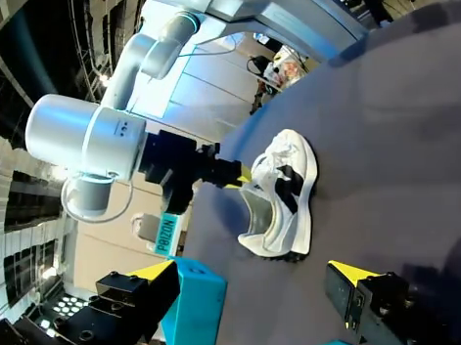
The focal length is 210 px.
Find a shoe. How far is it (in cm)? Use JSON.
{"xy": [277, 194], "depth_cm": 35.8}
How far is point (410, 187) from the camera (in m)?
0.227
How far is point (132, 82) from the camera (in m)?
0.523
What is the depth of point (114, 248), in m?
2.056
